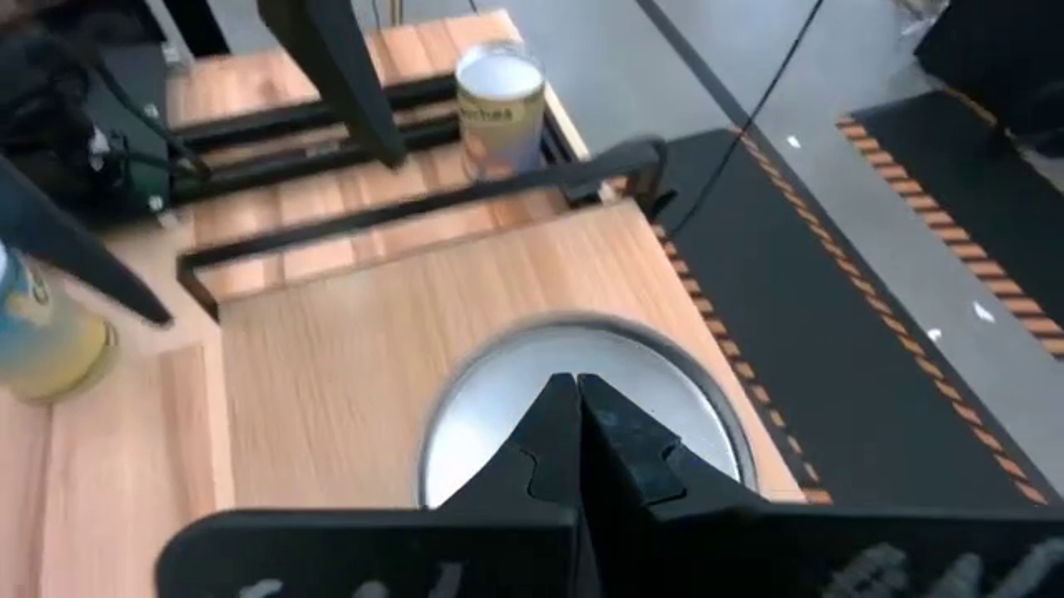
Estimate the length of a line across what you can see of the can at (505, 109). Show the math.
True span ≈ 6.2 cm
Endpoints: (459, 113), (543, 106)
Span in pixels = √((543 - 459)² + (113 - 106)²) = 84 px
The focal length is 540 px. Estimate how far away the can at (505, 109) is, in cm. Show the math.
Depth = focal length × true span / span in pixels = 540 × 6.2 / 84 = 39.9 cm
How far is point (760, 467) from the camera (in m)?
0.205
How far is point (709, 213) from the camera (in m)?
1.568
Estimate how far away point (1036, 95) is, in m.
1.633
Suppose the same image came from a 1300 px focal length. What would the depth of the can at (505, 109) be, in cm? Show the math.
Depth = focal length × true span / span in pixels = 1300 × 6.2 / 84 = 96.0 cm
